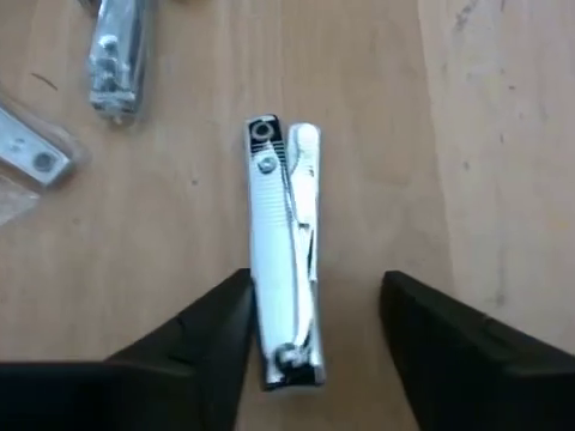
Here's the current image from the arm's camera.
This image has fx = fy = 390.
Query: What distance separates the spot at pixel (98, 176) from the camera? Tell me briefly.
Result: About 0.095m from the camera.
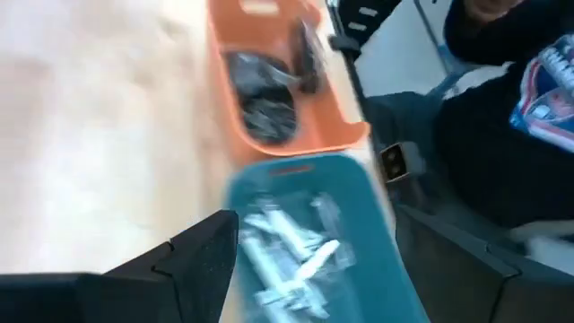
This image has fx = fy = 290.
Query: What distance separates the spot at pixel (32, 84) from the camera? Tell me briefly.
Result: About 0.262m from the camera.
